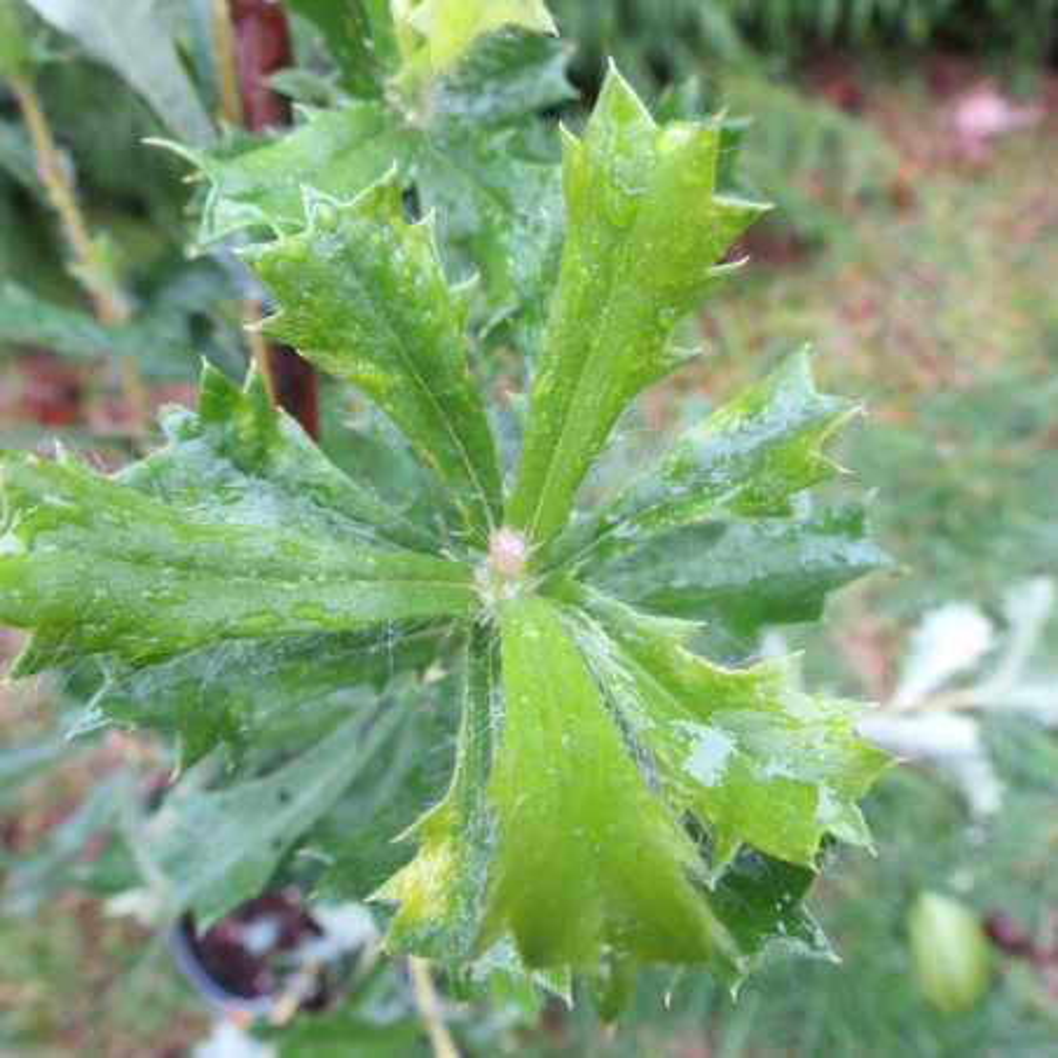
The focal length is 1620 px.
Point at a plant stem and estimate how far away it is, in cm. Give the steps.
Position in the image: (76, 232)
Opposite edges: (15, 73), (146, 420)
Apparent span = √((146 - 15)² + (420 - 73)²) = 371 px
Actual span ≈ 8.6 cm
Distance = focal length · actual span / apparent span = 1620 · 8.6 / 371 = 37.6 cm
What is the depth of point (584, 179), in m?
0.265
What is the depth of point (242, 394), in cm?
28.5
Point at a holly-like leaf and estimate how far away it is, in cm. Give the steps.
Position in the image: (619, 286)
Opposite edges: (534, 544), (675, 122)
Apparent span = √((675 - 534)² + (544 - 122)²) = 445 px
Actual span ≈ 7.3 cm
Distance = focal length · actual span / apparent span = 1620 · 7.3 / 445 = 26.6 cm
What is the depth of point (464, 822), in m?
0.271
